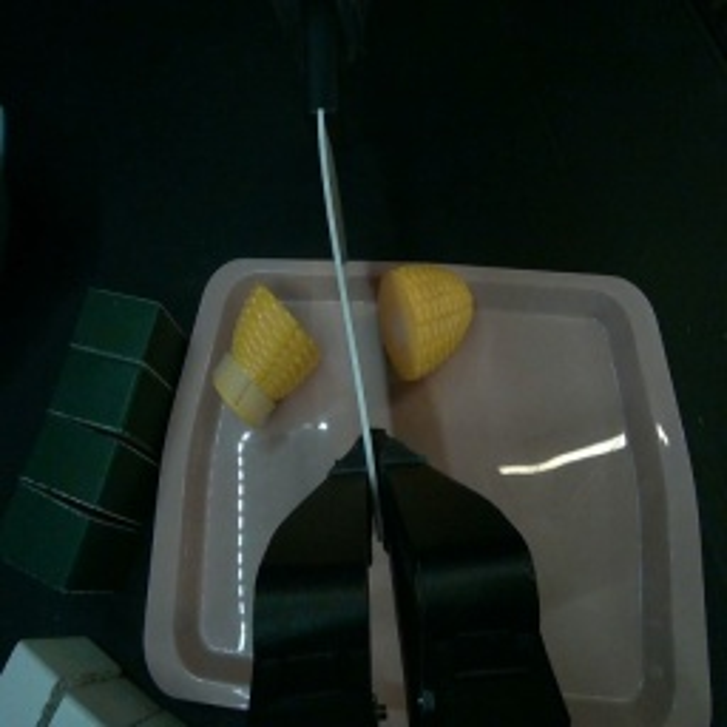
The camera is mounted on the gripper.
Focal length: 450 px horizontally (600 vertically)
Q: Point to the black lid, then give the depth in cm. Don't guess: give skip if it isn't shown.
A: skip
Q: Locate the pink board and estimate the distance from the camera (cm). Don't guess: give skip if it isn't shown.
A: x=586, y=558, 19 centimetres
